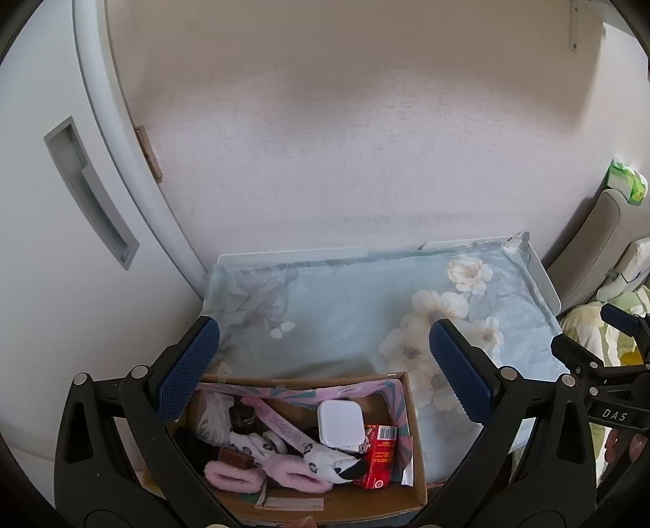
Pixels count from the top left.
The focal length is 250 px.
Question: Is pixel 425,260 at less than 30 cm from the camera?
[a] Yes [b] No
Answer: [b] No

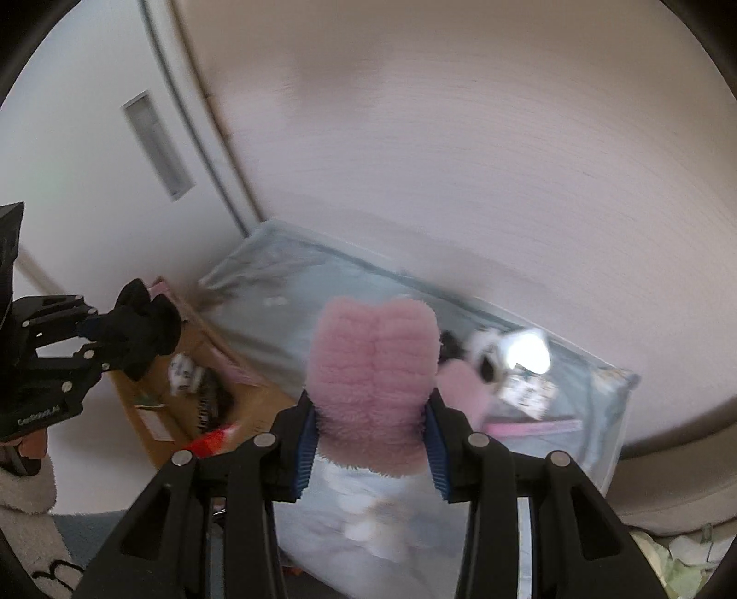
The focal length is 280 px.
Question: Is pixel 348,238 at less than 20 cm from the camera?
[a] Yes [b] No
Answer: [b] No

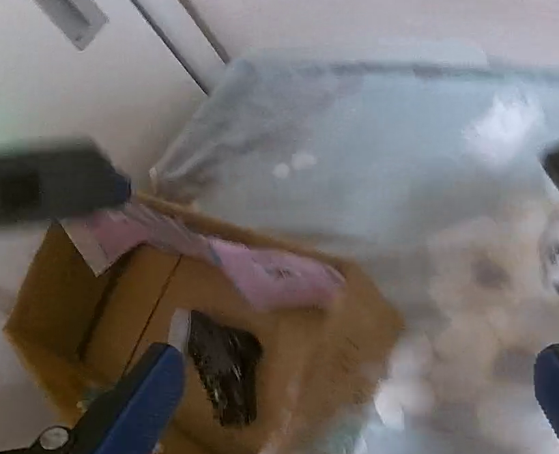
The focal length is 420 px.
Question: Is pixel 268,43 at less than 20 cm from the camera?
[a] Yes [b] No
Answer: [b] No

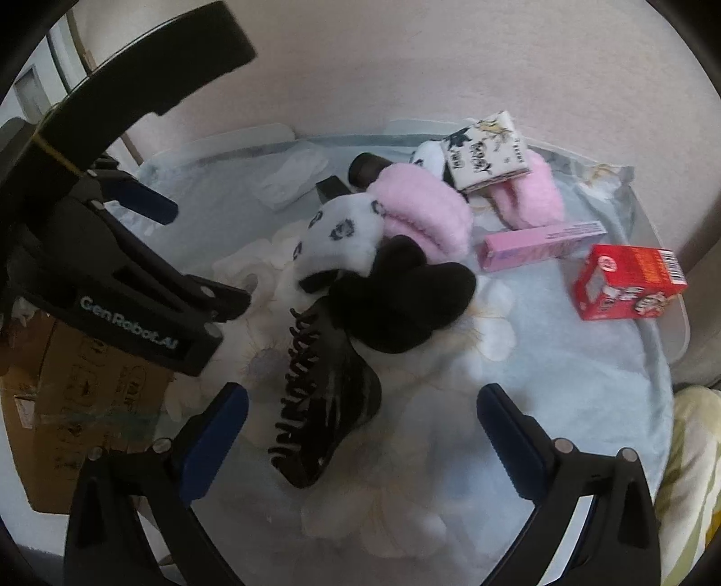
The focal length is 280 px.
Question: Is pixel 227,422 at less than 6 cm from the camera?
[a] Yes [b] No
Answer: [b] No

